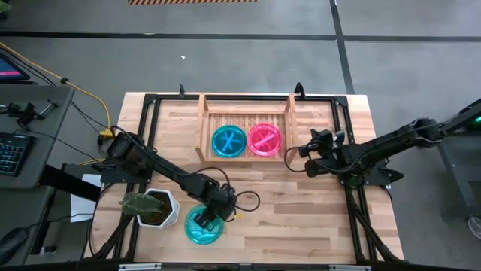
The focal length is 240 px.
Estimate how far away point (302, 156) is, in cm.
90.7
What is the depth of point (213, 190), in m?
0.771
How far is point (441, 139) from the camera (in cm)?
70.5
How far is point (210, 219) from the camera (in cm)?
87.4
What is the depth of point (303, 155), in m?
0.904
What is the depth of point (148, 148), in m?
0.667
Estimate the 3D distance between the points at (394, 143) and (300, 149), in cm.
29.6
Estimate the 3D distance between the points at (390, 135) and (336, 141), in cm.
21.0
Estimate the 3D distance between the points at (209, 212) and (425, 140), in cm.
72.6
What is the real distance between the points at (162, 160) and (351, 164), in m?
0.578
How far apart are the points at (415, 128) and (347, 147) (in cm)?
21.3
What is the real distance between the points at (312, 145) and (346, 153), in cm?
15.3
